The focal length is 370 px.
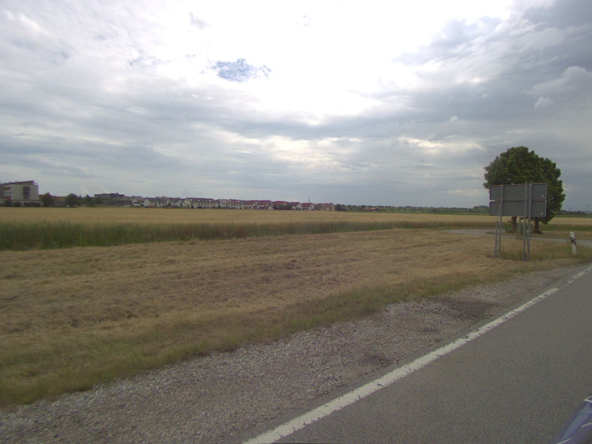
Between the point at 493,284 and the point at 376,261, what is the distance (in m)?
4.84

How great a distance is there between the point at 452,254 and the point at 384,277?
731cm

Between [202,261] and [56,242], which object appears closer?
[202,261]

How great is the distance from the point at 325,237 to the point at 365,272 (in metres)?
12.3

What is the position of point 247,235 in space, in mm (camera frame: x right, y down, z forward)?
(-2870, 766, 21813)

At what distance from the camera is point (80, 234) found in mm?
15924

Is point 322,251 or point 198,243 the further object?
point 198,243

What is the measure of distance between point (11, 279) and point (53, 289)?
2.14 m

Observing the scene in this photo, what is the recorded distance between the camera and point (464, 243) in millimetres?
20859

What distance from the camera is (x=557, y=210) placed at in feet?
134

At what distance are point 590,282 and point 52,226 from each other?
18.3m

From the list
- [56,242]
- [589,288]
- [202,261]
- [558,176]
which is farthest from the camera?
[558,176]

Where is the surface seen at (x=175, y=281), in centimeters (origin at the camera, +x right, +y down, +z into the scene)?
(-275, 130, 842)

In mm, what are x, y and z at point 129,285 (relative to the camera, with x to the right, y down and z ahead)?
(-3516, 1287, 7818)

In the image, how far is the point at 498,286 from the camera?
795 cm

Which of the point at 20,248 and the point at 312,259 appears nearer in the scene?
the point at 312,259

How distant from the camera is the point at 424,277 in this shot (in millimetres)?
9158

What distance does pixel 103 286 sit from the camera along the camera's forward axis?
764 cm

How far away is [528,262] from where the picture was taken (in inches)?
482

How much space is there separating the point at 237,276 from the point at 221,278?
381 millimetres

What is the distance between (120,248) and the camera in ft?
46.0

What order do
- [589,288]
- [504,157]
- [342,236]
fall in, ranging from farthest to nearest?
[504,157]
[342,236]
[589,288]

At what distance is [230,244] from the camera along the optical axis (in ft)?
55.7
